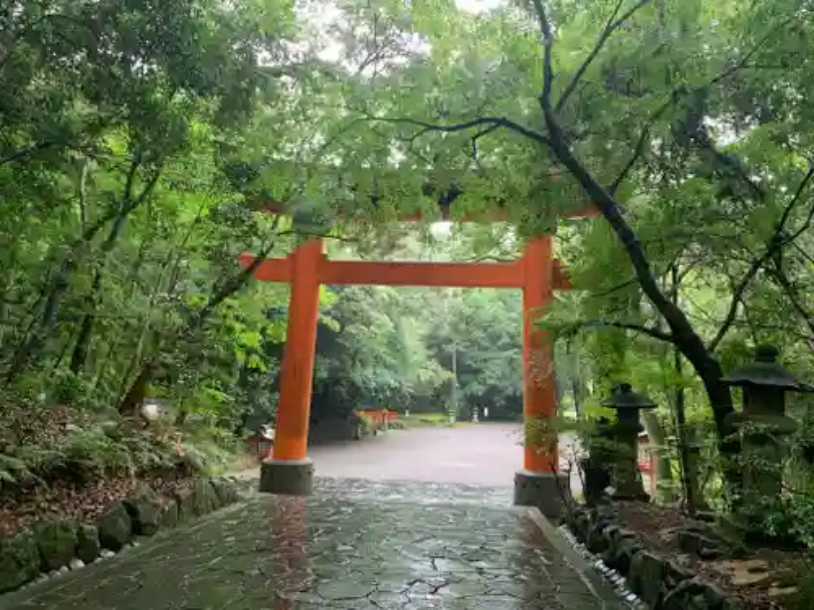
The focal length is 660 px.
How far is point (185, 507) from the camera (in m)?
7.055
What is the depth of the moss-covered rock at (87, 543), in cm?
515.6
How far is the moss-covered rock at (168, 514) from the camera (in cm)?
661.5
